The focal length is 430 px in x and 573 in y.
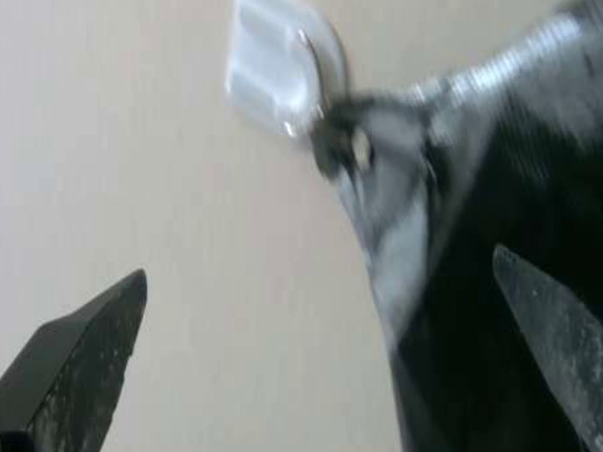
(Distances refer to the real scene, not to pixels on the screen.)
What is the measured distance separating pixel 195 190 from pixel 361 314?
103 mm

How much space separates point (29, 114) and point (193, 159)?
0.157m

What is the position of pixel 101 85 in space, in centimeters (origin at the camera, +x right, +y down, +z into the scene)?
(-11.5, -6.1, 24.4)

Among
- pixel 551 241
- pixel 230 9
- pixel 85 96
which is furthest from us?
pixel 85 96

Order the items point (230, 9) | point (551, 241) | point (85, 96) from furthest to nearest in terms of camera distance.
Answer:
point (85, 96) → point (230, 9) → point (551, 241)

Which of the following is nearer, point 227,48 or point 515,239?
point 515,239

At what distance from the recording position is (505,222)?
0.127 metres

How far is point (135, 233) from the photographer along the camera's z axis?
0.280 m

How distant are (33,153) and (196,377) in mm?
176

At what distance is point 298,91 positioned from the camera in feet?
0.566

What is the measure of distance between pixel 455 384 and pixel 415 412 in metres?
0.022

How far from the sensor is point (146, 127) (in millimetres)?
237

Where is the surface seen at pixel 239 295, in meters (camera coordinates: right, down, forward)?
(-0.036, 0.030, 0.245)

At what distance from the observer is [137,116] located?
0.237 meters

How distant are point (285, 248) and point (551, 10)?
13.1 centimetres

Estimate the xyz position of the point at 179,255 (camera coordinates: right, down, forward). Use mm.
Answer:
(-75, 14, 263)

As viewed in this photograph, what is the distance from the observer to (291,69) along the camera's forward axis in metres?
0.172

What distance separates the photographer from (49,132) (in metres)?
0.292

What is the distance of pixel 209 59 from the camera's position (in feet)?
0.645

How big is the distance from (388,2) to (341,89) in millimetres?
29

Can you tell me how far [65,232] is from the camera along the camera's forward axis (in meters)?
0.334

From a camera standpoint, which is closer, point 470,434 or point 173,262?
point 470,434

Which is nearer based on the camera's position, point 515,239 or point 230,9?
point 515,239
